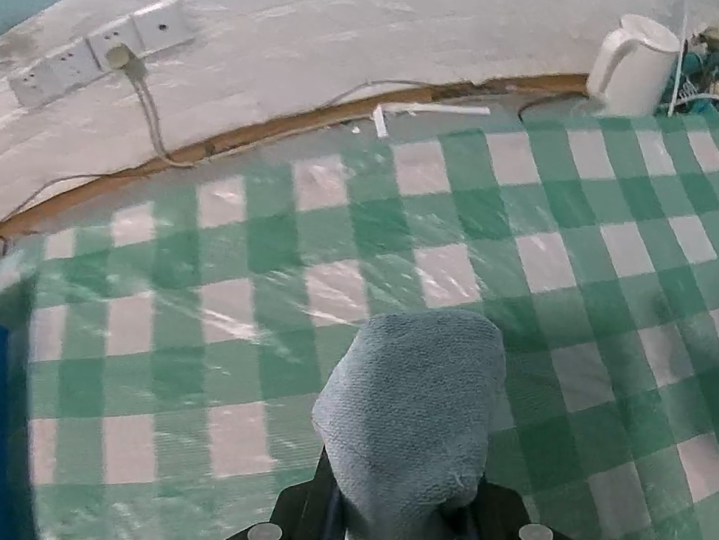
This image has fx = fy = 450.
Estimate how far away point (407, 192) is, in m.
0.25
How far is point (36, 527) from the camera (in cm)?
16.1
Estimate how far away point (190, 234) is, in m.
0.24
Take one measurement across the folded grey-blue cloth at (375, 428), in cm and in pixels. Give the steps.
Physical span ≈ 4.1 cm
Opposite edges: (312, 414), (486, 455)
Apparent span = √((486 − 312)² + (455 − 414)²) = 179 px
